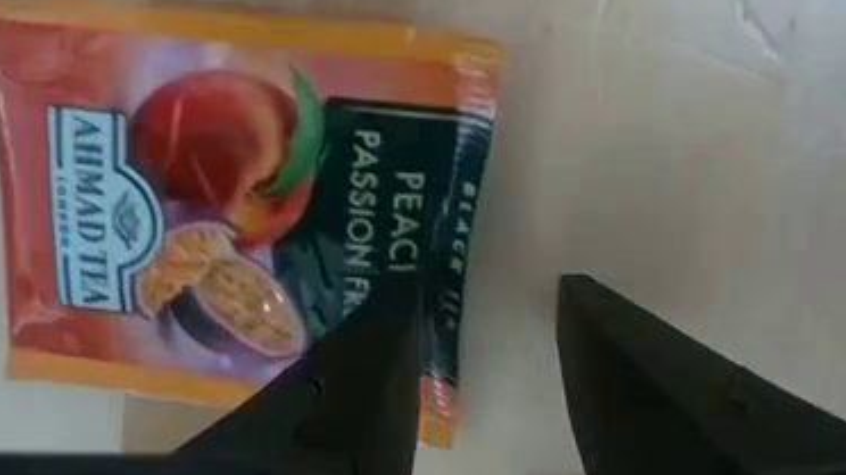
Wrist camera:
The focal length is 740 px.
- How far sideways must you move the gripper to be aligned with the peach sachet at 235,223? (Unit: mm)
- left: 38 mm
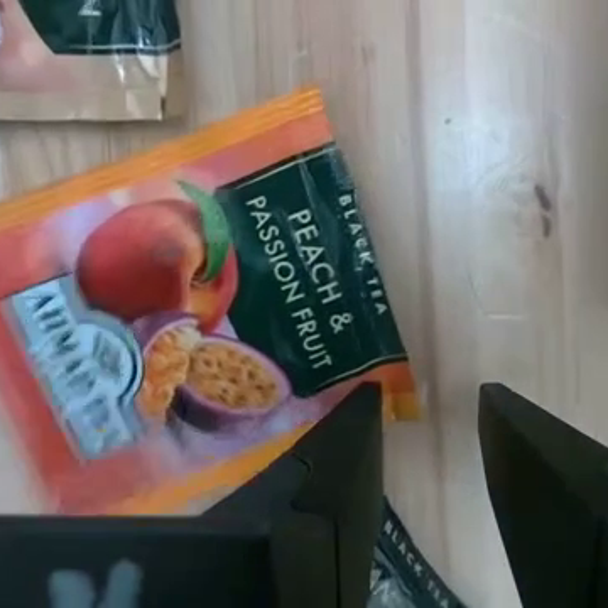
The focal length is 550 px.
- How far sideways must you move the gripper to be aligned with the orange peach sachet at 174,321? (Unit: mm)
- left: 49 mm
